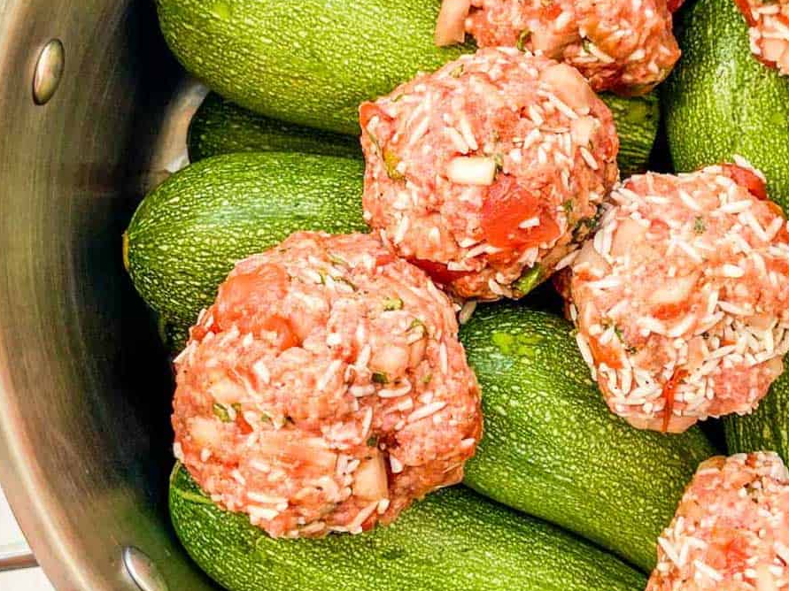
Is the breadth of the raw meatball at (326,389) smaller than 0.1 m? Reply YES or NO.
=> YES
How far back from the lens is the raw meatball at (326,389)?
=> about 0.427 m
